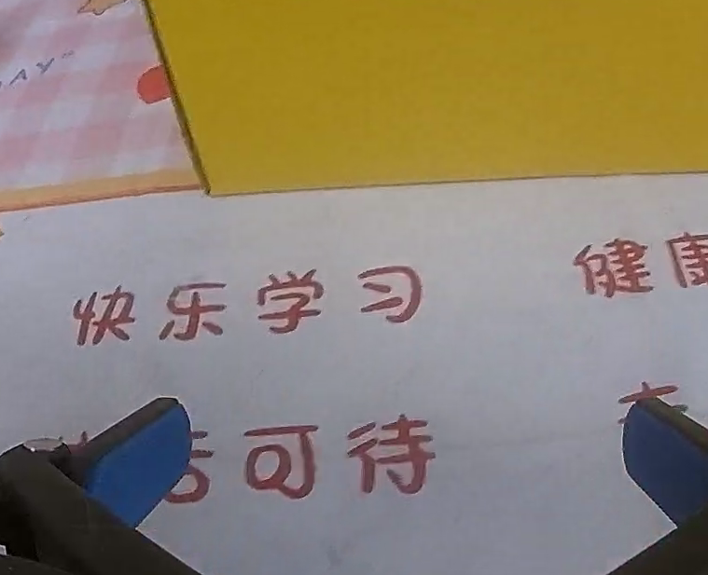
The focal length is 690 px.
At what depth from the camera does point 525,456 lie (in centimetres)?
21.9

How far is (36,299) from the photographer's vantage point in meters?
0.277

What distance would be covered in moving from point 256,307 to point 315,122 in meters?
0.075

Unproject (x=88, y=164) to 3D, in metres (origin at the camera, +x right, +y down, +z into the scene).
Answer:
(-0.132, -0.059, 0.324)

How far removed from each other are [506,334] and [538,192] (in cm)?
7.2

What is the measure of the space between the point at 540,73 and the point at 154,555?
8.83 inches

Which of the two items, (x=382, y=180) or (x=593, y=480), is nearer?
(x=593, y=480)

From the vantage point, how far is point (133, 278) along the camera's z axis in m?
0.278

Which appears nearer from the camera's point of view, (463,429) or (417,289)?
(463,429)

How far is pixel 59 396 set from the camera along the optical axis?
248mm

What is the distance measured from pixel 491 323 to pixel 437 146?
7.6 cm

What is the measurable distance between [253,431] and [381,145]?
122 millimetres

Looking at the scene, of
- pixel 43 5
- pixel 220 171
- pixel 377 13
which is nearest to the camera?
pixel 377 13

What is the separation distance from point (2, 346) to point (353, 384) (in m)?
0.148

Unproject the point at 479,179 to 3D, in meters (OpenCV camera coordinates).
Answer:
(0.053, -0.046, 0.291)

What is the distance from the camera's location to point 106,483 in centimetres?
10.0

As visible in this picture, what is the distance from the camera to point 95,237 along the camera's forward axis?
29.4 cm

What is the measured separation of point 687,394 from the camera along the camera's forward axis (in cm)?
22.3

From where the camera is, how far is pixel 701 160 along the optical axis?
277 millimetres

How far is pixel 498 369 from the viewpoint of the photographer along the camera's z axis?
9.40 inches

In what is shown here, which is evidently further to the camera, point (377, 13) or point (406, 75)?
point (406, 75)

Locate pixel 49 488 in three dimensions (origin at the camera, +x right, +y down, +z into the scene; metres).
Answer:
(-0.040, 0.027, 0.083)

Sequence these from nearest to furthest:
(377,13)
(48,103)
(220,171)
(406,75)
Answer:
(377,13) < (406,75) < (220,171) < (48,103)
